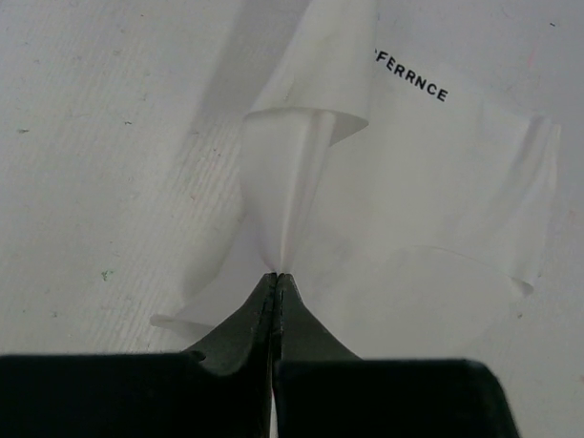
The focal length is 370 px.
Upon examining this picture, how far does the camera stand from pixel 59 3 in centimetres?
20.7

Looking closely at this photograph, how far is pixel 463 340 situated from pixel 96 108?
0.874 feet

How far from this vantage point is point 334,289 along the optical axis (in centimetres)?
22.8

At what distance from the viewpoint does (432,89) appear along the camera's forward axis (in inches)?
9.61

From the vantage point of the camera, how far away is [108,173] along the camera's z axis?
0.684 ft

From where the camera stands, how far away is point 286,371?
34mm

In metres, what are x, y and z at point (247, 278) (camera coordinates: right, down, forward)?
(-0.026, 0.035, 0.219)

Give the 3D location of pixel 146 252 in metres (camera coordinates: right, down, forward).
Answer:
(-0.082, 0.019, 0.210)

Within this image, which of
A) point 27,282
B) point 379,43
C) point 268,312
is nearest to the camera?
point 268,312

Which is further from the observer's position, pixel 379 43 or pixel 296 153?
pixel 379 43

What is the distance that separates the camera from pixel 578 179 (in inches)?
10.39

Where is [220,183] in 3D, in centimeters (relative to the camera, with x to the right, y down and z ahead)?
(-4.1, -2.1, 21.9)

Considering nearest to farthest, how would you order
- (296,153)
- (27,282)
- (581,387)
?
(296,153), (27,282), (581,387)

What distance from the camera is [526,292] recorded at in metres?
0.253

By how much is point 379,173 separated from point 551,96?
0.146 meters

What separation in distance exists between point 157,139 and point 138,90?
0.030 metres

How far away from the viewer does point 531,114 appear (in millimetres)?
258

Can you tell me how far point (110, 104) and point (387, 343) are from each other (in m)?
0.218

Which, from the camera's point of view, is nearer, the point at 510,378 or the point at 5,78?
the point at 5,78

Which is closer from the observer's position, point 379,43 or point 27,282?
point 27,282

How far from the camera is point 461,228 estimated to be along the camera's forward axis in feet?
0.803

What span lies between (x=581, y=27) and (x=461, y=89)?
0.114 m

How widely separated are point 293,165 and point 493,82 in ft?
0.600
